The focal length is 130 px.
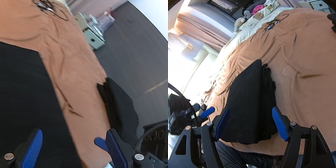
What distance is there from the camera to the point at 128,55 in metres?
1.553

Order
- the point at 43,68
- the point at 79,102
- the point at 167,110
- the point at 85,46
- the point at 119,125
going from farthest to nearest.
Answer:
1. the point at 167,110
2. the point at 85,46
3. the point at 119,125
4. the point at 79,102
5. the point at 43,68

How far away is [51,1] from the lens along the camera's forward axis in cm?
71.8

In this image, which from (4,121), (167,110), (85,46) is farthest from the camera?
(167,110)

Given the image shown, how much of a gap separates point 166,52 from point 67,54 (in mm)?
1332

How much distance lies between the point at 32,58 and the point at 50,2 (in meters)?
0.619

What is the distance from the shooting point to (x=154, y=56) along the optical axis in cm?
136.9

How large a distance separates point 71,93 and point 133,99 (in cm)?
120.5

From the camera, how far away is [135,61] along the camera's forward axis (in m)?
1.490

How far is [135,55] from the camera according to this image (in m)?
1.502

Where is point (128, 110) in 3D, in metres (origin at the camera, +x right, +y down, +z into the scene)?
(0.208, 0.117, 0.571)

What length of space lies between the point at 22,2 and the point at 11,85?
46.2cm

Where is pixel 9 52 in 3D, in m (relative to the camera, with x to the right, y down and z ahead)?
(-0.152, -0.069, 0.236)

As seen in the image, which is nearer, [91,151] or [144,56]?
[91,151]

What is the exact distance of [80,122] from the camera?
34.0 centimetres

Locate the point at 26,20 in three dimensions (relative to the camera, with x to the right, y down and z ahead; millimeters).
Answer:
(-205, -239, 409)

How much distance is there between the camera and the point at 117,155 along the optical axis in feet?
0.266

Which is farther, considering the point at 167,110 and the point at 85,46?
the point at 167,110

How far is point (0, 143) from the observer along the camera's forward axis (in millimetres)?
144

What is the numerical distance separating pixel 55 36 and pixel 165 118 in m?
1.307

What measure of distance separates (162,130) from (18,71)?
0.896 ft

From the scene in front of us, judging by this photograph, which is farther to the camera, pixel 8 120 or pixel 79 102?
pixel 79 102

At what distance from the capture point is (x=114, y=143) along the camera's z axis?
9.2cm
